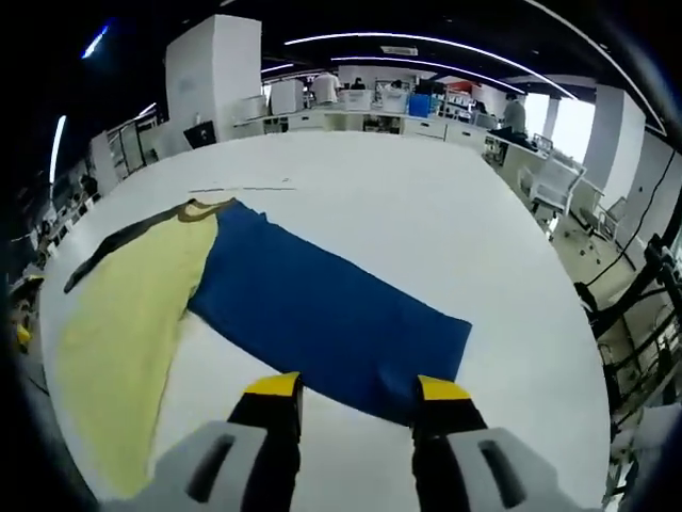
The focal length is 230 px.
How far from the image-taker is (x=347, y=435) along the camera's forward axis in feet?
0.370

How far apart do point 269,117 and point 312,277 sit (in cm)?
248.2

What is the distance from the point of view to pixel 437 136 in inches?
66.74

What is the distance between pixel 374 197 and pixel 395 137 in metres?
0.555

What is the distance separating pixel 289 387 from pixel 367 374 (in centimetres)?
7.0

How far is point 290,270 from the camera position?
21.6cm

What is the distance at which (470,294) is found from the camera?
19.3cm

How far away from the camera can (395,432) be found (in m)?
0.113

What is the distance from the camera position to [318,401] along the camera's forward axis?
0.425 feet

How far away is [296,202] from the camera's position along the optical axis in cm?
32.3

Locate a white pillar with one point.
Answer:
(213, 75)

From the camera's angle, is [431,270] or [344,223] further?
[344,223]

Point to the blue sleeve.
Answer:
(320, 308)

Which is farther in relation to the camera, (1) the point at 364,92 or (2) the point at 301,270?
(1) the point at 364,92

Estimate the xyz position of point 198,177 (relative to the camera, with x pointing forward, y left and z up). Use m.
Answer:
(0.480, 0.434, 0.266)

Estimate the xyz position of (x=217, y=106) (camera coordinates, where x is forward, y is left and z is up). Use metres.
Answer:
(1.740, 1.601, 1.968)

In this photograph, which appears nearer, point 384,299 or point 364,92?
point 384,299

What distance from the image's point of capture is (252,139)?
2.656 ft

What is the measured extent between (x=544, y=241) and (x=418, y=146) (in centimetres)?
51.2
